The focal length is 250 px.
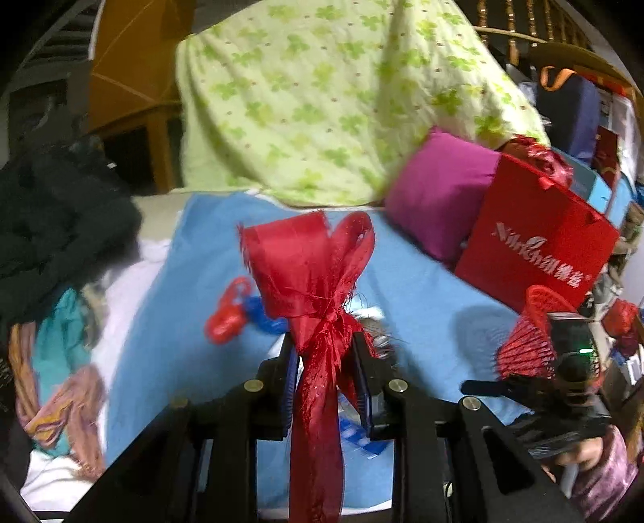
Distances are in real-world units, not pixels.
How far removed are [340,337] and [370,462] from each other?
0.868ft

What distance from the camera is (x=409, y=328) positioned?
0.431m

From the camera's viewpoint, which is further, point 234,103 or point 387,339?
point 234,103

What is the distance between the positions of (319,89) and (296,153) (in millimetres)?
312

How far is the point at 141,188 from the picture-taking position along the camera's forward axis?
2.619ft

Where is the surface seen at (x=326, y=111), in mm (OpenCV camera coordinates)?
(23, -693, 874)

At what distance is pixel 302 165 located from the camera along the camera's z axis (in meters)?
0.909

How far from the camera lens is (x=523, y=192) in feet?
1.096

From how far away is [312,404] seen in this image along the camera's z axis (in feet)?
0.307

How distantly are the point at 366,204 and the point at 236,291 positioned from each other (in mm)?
704

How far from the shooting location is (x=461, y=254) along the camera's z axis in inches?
22.02

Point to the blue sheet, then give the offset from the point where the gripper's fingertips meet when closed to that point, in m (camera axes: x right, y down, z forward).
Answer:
[422,289], offset (0.225, -0.003, 0.387)

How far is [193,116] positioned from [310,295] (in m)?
1.113

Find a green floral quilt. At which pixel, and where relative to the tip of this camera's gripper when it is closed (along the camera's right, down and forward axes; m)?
[322, 100], offset (0.005, -0.770, 0.716)

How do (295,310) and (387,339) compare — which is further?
(387,339)

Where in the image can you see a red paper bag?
[539,241]

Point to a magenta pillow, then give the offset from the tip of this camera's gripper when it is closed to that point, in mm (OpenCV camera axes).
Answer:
(438,189), offset (311, -262, 443)

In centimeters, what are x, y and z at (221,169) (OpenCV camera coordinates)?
(-44.1, -46.6, 95.5)

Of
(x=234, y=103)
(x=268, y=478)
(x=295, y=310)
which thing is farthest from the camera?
(x=234, y=103)

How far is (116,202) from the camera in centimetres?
50.1

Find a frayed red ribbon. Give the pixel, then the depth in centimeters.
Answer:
(310,265), 10.9 centimeters

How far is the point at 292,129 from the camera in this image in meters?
0.889
